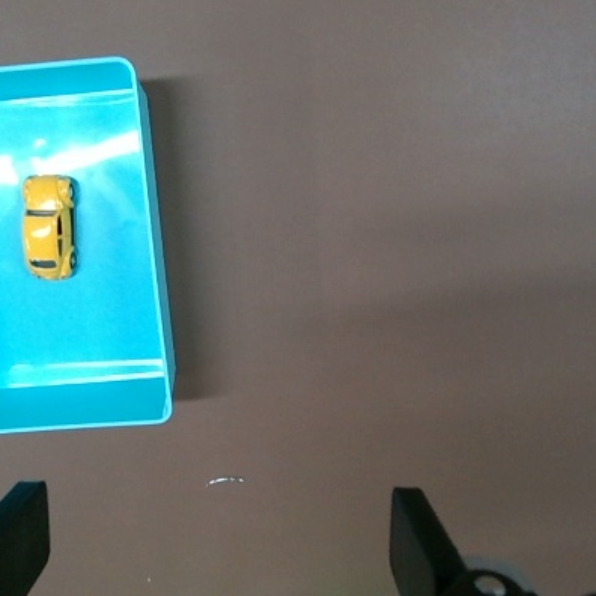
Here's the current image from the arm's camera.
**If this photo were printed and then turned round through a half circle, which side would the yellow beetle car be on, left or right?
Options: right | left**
right

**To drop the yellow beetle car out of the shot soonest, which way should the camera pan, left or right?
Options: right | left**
right

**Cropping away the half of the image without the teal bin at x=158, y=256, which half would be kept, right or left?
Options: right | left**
left

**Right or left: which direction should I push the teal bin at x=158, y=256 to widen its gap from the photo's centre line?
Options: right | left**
left

